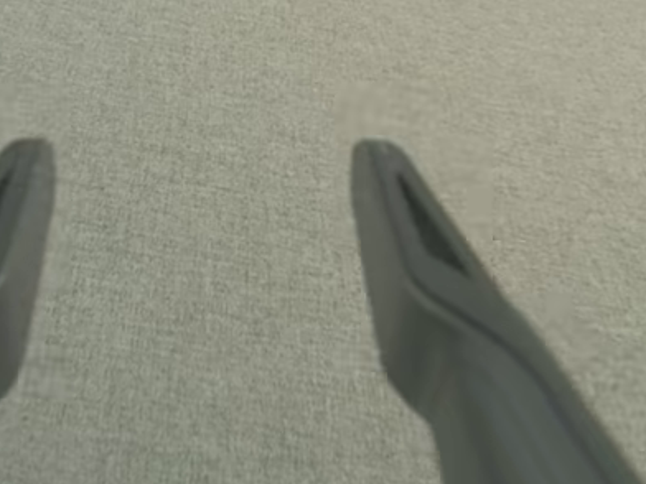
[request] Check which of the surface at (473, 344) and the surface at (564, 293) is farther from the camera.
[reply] surface at (564, 293)
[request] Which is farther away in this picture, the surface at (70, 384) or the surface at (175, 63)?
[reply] surface at (175, 63)
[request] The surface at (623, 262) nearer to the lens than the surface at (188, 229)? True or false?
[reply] false
